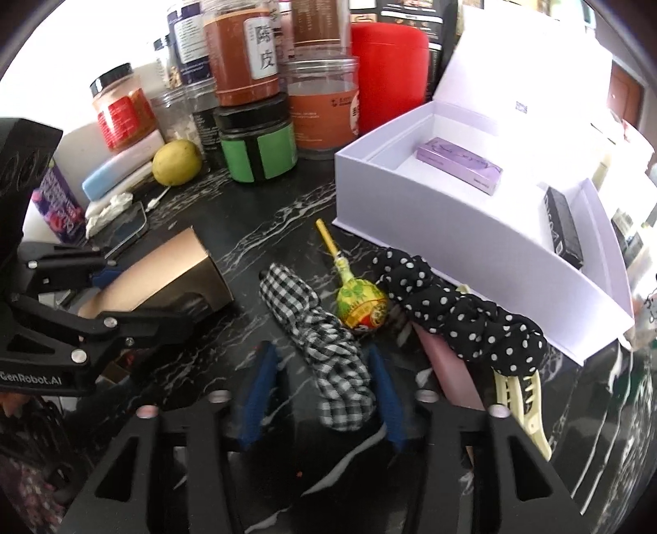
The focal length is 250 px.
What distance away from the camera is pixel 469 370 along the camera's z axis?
0.374 feet

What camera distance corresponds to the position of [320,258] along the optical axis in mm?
166

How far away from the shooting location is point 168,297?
11.2cm

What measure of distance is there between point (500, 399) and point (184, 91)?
0.360 metres

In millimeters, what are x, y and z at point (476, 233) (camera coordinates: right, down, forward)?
(80, -24, 114)

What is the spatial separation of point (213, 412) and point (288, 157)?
0.708 ft

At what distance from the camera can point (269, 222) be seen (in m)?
0.192

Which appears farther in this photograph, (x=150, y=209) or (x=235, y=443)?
(x=150, y=209)

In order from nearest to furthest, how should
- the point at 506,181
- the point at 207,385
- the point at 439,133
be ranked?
the point at 207,385
the point at 506,181
the point at 439,133

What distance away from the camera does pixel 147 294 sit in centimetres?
10.5

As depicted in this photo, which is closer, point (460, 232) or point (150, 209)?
point (460, 232)

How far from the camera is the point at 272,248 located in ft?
0.572

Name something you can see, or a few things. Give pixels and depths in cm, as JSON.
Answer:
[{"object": "pink case", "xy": [452, 370], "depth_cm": 10.6}, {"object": "cream hair clip", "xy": [518, 394], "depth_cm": 8.1}, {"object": "white box", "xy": [452, 214], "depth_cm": 11.7}, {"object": "checked scrunchie", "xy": [325, 349], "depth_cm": 10.6}, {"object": "lollipop", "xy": [361, 306], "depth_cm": 11.8}, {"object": "dotted scrunchie", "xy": [460, 312], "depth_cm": 9.7}]

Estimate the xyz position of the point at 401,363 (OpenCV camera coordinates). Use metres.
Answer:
(0.041, 0.043, 0.122)

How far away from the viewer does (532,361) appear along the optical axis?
7.9cm

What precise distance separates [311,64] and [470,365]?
0.851 feet

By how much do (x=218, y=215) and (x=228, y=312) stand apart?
0.101 metres

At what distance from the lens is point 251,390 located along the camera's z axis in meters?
0.081
